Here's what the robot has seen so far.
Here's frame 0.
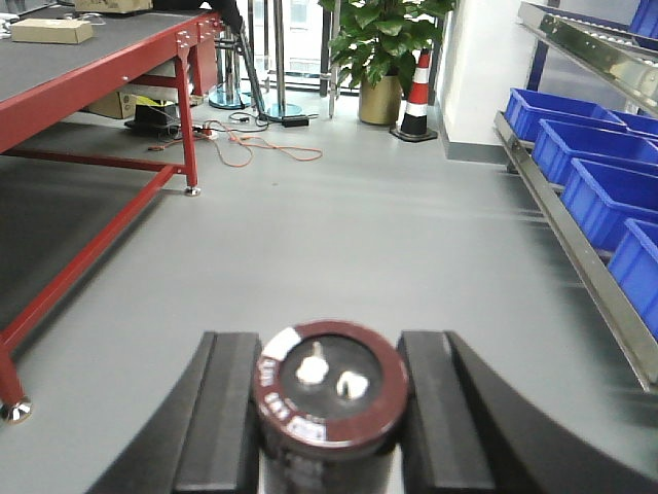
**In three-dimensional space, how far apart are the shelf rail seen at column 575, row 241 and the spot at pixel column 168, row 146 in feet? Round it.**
7 feet

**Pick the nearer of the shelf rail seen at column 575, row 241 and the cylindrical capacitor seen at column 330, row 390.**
The cylindrical capacitor

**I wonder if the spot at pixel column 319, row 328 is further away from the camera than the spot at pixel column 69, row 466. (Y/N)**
N

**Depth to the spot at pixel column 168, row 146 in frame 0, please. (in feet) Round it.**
9 feet

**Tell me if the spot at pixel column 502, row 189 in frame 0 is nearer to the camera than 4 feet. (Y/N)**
N

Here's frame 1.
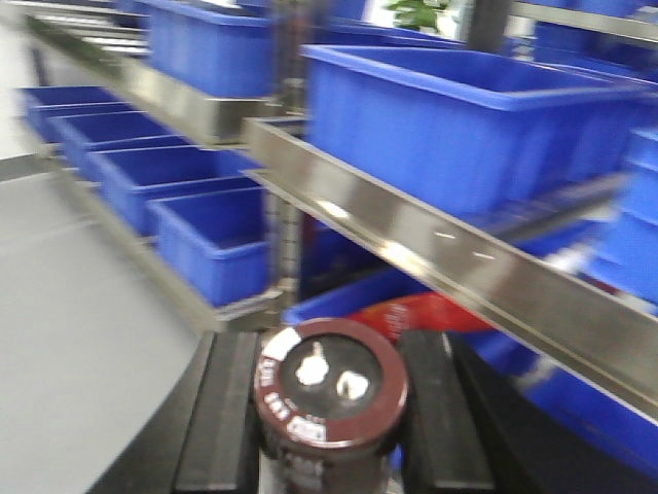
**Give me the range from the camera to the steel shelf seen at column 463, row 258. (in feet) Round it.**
2 feet

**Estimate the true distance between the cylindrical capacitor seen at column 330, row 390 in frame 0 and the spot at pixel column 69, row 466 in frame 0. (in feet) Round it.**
5 feet

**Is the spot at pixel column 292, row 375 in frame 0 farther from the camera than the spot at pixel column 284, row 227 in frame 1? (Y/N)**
N

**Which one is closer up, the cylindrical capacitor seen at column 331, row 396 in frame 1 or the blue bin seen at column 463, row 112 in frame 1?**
The cylindrical capacitor

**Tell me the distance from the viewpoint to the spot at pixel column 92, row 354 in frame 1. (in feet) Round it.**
5 feet

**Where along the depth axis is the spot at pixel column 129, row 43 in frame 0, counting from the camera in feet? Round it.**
6 feet

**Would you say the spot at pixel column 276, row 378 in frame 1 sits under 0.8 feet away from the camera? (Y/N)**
Y

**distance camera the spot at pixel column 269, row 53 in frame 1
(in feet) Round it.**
3 feet

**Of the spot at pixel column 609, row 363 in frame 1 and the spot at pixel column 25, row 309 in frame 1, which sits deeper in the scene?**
The spot at pixel column 25, row 309 in frame 1

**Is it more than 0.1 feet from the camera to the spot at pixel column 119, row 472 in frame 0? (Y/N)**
Y

